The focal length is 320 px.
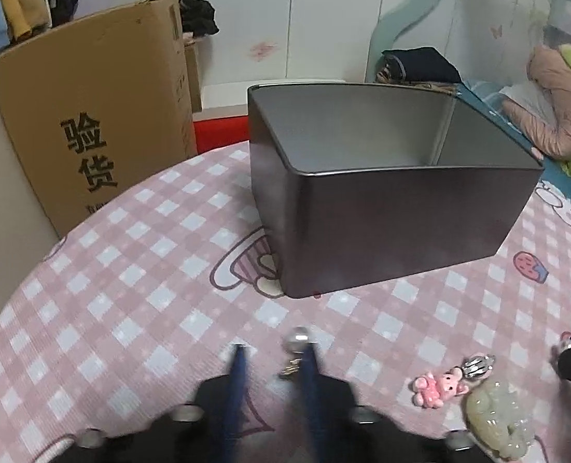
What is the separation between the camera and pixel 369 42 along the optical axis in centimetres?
127.0

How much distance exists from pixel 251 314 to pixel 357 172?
0.257 ft

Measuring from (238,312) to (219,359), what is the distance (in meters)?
0.024

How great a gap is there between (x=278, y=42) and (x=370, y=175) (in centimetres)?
138.3

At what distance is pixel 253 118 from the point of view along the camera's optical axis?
156 mm

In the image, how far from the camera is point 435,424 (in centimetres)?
10.3

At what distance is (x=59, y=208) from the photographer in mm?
753

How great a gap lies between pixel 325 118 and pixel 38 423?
0.735 feet

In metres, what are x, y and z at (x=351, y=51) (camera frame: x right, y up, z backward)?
(0.304, 0.843, -1.295)

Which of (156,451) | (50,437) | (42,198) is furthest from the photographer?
(42,198)

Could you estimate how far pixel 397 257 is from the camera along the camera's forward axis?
5.67 inches

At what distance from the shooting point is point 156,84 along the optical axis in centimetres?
60.4

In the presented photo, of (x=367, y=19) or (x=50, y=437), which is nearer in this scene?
(x=50, y=437)

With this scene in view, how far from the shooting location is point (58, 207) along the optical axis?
0.747 metres

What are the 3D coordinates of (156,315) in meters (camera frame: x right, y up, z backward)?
(-0.060, -0.038, -0.138)

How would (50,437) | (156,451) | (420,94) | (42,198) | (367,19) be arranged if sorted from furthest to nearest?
1. (367,19)
2. (42,198)
3. (420,94)
4. (50,437)
5. (156,451)

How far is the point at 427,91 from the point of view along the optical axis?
0.186 m

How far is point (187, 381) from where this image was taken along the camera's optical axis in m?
0.116

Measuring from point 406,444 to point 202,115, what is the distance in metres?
1.166

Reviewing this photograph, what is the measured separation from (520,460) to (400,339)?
0.088 metres

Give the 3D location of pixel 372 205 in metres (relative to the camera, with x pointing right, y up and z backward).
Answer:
(0.032, 0.010, -0.116)

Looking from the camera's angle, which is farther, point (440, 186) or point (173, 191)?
point (173, 191)

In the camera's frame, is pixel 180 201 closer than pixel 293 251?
No
